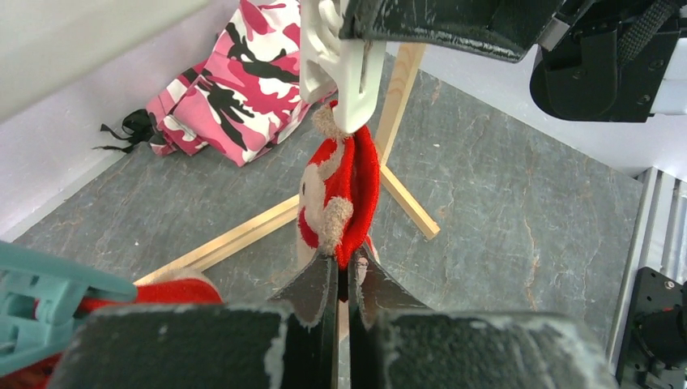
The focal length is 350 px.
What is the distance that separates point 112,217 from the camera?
0.466m

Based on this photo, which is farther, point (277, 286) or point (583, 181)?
point (583, 181)

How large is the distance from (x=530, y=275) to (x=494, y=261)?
0.170ft

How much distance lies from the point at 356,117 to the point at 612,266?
0.564m

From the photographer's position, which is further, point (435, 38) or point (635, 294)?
point (635, 294)

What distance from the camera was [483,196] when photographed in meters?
0.540

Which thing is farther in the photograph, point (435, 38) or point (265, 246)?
point (265, 246)

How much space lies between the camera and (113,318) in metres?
0.033

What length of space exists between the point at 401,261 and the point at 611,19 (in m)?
0.356

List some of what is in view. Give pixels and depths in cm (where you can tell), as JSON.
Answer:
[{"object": "teal peg", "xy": [40, 300]}, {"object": "pink camouflage cloth", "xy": [231, 88], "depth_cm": 52.3}, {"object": "white peg", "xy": [347, 77], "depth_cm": 9.2}]

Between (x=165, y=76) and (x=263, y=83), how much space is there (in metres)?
0.153

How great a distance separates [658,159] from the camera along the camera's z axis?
587mm

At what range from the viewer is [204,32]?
0.558 m

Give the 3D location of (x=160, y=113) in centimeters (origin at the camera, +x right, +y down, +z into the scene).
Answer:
(-27.1, -11.8, 50.2)

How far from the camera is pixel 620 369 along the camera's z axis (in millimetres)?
429

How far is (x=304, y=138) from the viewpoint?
56.0cm

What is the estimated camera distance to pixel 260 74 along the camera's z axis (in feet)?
1.771

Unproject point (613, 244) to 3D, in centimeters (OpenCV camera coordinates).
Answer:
(39.7, 7.3, 52.0)
